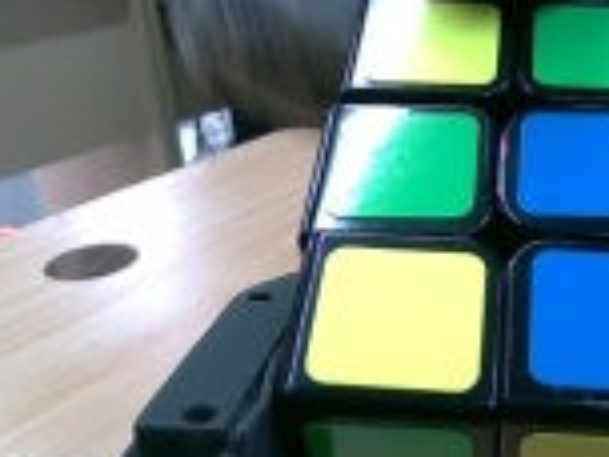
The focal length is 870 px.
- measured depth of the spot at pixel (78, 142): 1.914 m
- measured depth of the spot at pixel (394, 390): 0.080 m
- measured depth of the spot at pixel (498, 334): 0.081 m
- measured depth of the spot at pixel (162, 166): 2.017 m
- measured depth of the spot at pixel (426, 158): 0.095 m
